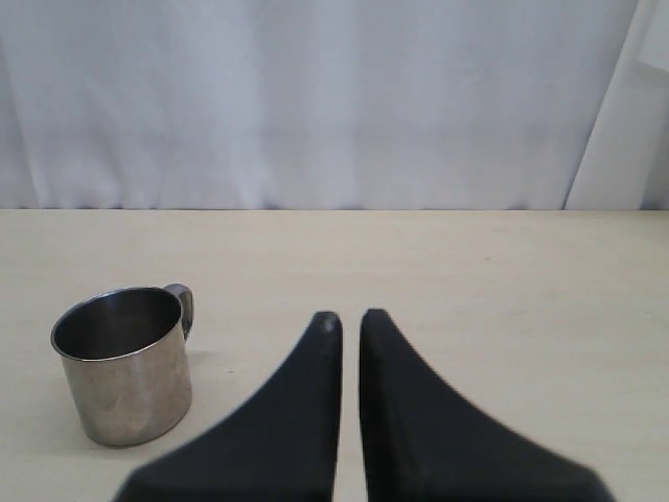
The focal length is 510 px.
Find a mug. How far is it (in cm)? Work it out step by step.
Location: (119, 342)
Opposite edges: (119, 289), (131, 445)
Apparent size = sqrt((131 - 119)^2 + (445 - 289)^2) = 156 px
Actual size ≈ 11.1 cm
Distance from the camera = focal length * actual size / apparent size = 510 * 11.1 / 156 = 36.3 cm
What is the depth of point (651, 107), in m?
0.660
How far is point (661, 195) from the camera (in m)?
0.724
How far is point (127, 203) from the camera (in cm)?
72.0
